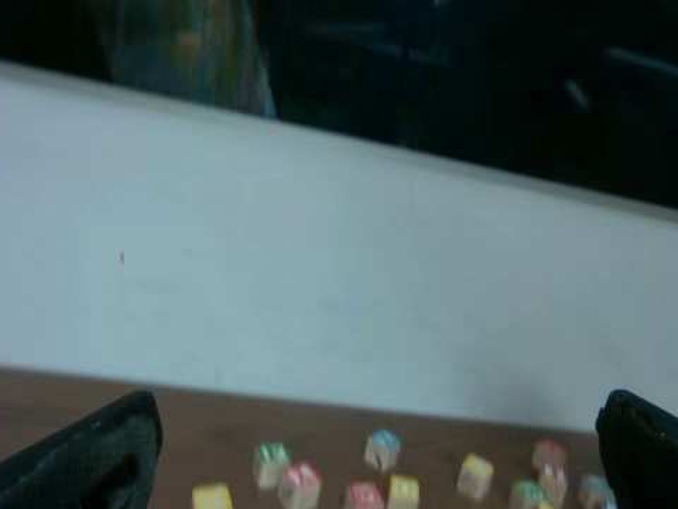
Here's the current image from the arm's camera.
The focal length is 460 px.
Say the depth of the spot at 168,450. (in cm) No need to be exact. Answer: about 52 centimeters
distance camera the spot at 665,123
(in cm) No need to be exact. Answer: about 67 centimeters
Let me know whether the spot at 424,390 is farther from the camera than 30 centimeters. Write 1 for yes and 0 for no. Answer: 1
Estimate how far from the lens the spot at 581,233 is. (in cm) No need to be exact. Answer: about 66 centimeters
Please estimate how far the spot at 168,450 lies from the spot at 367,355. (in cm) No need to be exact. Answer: about 28 centimeters
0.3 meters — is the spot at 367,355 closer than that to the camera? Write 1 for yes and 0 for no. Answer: 0
